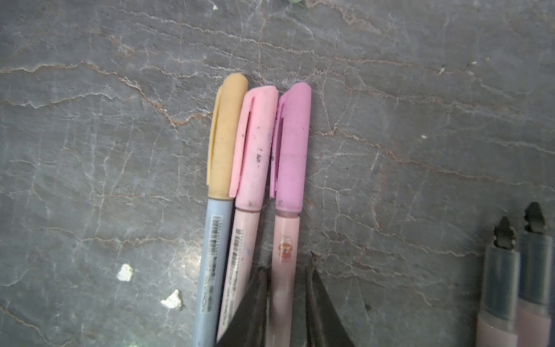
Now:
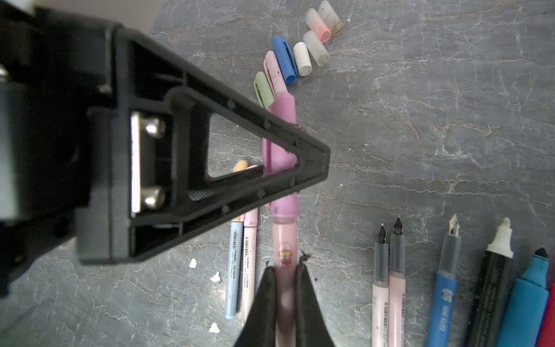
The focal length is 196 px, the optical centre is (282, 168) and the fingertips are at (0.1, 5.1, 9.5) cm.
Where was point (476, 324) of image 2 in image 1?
out of view
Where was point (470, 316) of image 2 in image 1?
out of view
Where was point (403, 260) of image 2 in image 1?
[547, 282]
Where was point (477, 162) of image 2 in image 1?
out of view
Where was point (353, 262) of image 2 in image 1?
[439, 278]
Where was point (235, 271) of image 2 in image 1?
[213, 296]
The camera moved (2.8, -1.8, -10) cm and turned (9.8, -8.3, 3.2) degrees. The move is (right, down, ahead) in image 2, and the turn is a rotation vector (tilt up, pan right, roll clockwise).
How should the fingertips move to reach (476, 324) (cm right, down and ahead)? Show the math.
In image 1: out of view, so can't triangulate
Depth by eye ≈ 13.6 cm
Right of the camera ≈ 13.5 cm
Down from the camera ≈ 10.1 cm
From the fingertips = (right, down, depth) − fingertips = (13.5, 10.1, 13.6) − (0.1, 5.1, 9.5) = (13.4, 5.0, 4.1) cm
Would the fingertips close on that exact spot? no
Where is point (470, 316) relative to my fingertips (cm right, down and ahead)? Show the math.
In image 1: out of view, so can't triangulate
Depth by eye ≈ 14.1 cm
Right of the camera ≈ 13.6 cm
Down from the camera ≈ 10.0 cm
From the fingertips = (right, down, depth) − fingertips = (13.6, 10.0, 14.1) − (0.1, 5.1, 9.5) = (13.5, 4.9, 4.6) cm
Would the fingertips close on that exact spot? no
